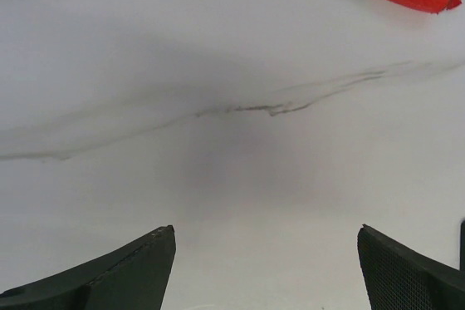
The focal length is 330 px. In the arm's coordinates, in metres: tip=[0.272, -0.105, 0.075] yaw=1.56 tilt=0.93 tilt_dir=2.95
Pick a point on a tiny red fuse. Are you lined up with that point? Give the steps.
Tiny red fuse: pixel (416, 2)
Going straight down, the gripper lands at: (232, 221)
Offset right in the picture: about 0.131 m
Offset up in the picture: about 0.157 m
Picture right, in the arm's axes = (cos(yaw), sin(yaw)) = (cos(1.56), sin(1.56)) = (0.011, 1.000)
Picture up, in the arm's axes = (-sin(yaw), cos(yaw)) = (-1.000, 0.011)
Move = offset right * picture right + offset up * picture up = 0.131 * (0.011, 1.000) + 0.157 * (-1.000, 0.011) = (-0.156, 0.133) m
Goal = tip + move = (0.272, -0.105) + (-0.156, 0.133) = (0.116, 0.028) m
Length of the move = sqrt((-0.156)^2 + 0.133^2) = 0.205 m
Lined up (within 0.02 m)? 0.205 >= 0.02, so no
